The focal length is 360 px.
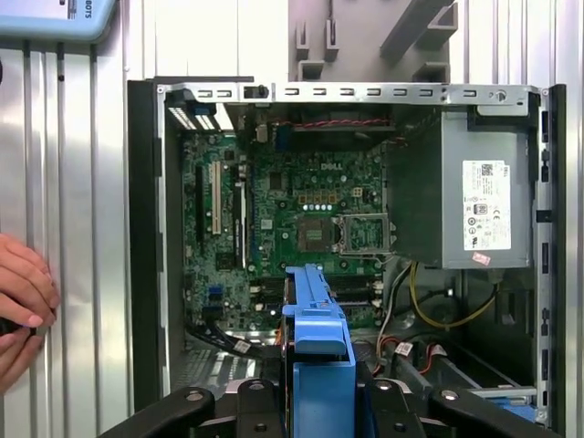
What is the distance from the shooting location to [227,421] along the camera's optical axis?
103 mm

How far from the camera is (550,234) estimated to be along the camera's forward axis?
30.6 cm

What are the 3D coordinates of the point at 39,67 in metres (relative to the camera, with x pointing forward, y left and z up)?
(0.446, 0.312, 0.195)

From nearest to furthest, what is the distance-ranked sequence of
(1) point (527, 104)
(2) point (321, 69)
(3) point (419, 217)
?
(1) point (527, 104) → (3) point (419, 217) → (2) point (321, 69)

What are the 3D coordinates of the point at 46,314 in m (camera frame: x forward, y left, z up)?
(0.431, 0.292, -0.110)

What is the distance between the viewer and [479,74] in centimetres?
47.6

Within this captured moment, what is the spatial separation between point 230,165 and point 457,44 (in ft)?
1.11

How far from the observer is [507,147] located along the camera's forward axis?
313mm

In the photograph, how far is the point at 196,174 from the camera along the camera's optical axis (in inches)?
16.99

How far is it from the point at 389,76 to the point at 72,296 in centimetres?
48.9

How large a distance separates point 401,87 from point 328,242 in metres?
0.21

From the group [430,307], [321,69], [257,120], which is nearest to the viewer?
[257,120]

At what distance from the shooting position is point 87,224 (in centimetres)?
45.1

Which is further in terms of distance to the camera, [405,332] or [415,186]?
[405,332]

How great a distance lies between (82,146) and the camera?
45.0 cm

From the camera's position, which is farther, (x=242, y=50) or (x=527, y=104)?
(x=242, y=50)

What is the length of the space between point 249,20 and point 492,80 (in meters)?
0.33

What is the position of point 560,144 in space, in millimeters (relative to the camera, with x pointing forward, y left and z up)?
(301, -227, 66)

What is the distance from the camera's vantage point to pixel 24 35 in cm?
42.0

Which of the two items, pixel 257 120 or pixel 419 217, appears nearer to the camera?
pixel 419 217

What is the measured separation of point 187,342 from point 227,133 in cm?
26.1

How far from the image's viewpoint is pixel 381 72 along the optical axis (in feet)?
1.51

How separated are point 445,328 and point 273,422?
37.5 centimetres
